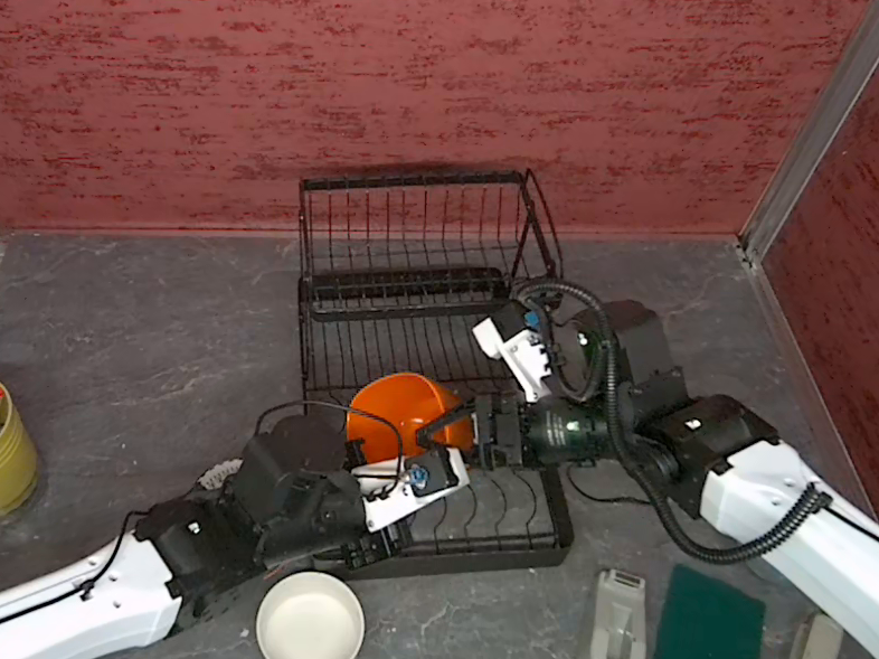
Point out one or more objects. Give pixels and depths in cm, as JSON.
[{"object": "green sponge pad", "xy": [707, 651], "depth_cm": 85.2}]
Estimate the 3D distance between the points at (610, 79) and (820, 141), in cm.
32.0
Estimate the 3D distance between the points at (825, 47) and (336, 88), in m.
0.628
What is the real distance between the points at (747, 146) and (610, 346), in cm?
71.0
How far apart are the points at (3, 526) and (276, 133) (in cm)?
60.8
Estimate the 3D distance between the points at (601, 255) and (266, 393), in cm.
55.7
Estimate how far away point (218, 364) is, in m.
1.082
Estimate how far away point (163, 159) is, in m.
1.162
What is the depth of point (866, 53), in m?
1.009
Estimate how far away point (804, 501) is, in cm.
48.4
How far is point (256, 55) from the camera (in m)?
1.023
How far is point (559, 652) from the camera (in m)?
0.851
